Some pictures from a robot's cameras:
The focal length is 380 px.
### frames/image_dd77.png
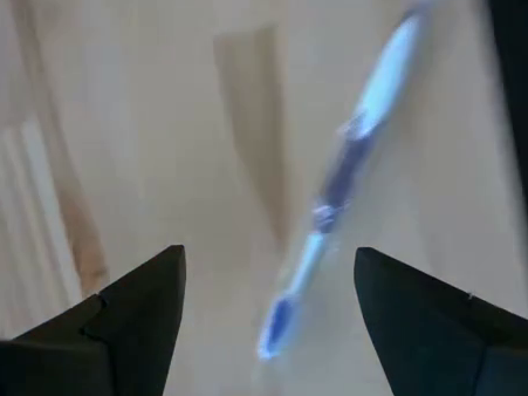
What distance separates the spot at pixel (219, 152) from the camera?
~20.2 centimeters.
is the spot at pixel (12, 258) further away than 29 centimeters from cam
No.
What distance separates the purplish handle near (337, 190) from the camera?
~20.8 centimeters.
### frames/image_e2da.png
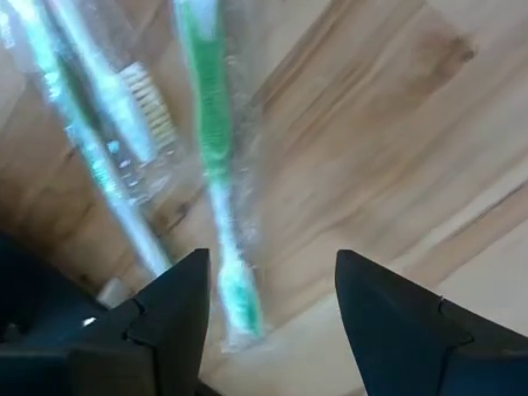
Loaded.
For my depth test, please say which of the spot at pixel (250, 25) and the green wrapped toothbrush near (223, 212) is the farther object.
The green wrapped toothbrush near (223, 212).
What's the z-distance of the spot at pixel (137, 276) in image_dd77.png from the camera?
~8.3 centimeters.
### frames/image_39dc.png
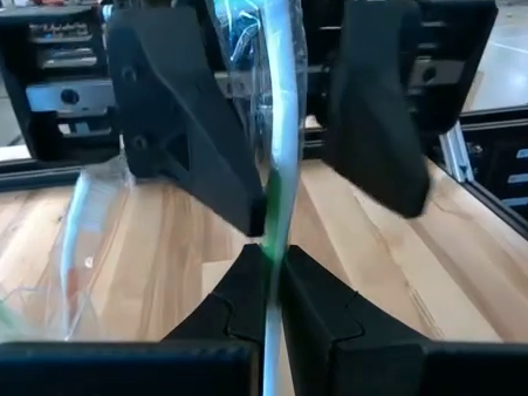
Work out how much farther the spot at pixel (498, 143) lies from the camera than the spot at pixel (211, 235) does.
~16.3 centimeters.
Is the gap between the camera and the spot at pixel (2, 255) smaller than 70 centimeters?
Yes.
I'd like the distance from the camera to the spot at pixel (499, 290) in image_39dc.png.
~33.5 centimeters.
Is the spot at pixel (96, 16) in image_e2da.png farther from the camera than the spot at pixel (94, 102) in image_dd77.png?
No.
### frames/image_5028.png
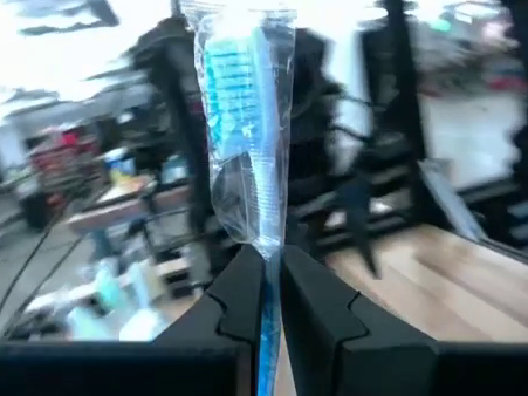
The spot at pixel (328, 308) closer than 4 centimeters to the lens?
No.
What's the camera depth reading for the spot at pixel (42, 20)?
~354.9 centimeters.
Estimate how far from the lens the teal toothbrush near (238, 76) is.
~11.7 centimeters.
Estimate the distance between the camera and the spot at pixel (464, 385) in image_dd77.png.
~6.5 centimeters.
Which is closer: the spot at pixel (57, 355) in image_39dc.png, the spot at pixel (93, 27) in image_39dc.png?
The spot at pixel (57, 355) in image_39dc.png.
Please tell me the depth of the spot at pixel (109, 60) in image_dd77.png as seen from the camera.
~19.4 centimeters.
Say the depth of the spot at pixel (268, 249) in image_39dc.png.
~9.7 centimeters.
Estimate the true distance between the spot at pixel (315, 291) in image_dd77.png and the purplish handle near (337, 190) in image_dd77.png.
~5.7 centimeters.
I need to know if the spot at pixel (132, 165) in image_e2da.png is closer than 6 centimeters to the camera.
No.
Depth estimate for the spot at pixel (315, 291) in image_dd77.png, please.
~20.9 centimeters.
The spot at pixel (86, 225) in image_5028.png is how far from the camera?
~156.2 centimeters.
